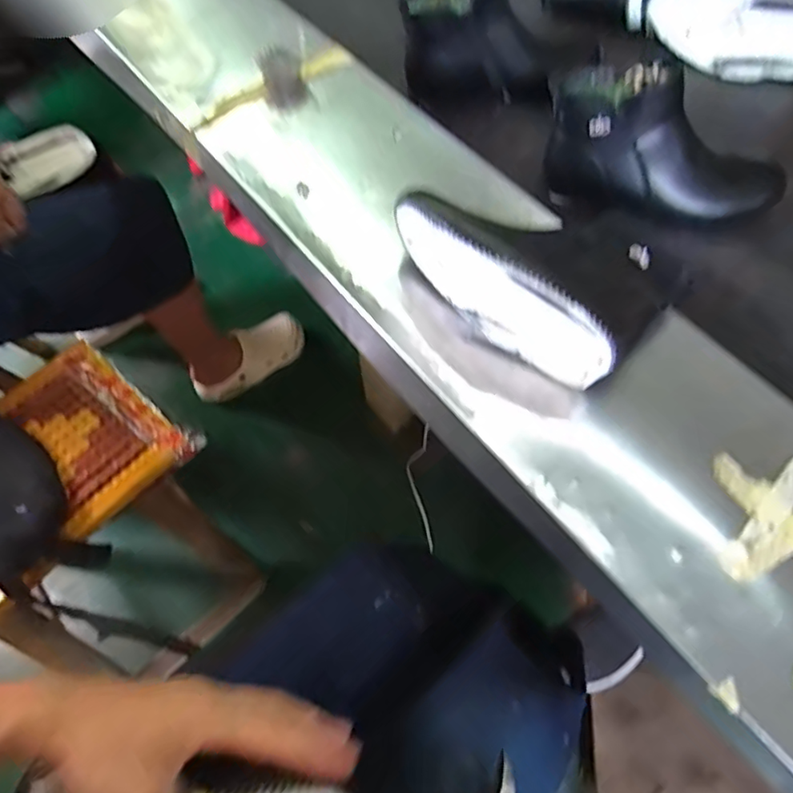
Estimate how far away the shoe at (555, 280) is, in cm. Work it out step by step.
Edge pixels: (395, 205), (650, 327)
Physical span across the view ≈ 25.1 cm
Apparent span = √((650 − 395)² + (327 − 205)²) = 283 px
Focal length ≈ 570 px
Distance = focal length × physical span / apparent span = 570 × 25.1 / 283 = 50.6 cm
